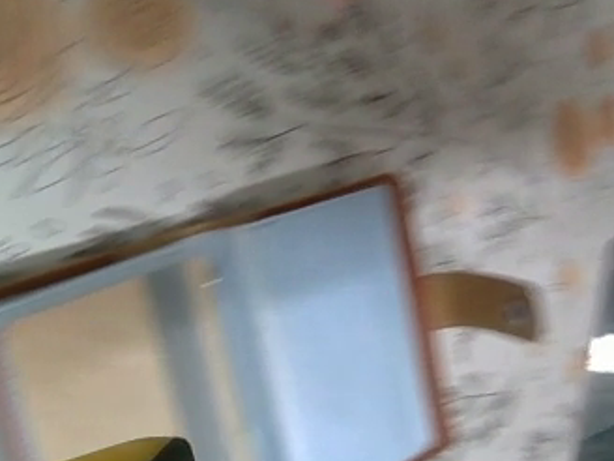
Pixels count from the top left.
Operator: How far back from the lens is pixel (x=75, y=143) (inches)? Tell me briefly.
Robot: From the viewpoint of this photo, pixel (x=75, y=143) is 7.7 inches away.
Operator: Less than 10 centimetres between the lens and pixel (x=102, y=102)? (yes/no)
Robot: No.
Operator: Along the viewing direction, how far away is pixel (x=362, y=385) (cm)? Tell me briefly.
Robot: In camera coordinates, pixel (x=362, y=385) has a depth of 24.2 centimetres.
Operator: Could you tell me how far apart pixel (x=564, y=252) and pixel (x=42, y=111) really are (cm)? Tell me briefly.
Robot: The distance of pixel (x=564, y=252) from pixel (x=42, y=111) is about 24.4 centimetres.
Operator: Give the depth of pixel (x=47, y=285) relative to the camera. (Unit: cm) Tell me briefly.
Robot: Seen from the camera, pixel (x=47, y=285) lies at a depth of 18.5 centimetres.
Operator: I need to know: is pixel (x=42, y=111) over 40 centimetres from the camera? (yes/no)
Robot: No.
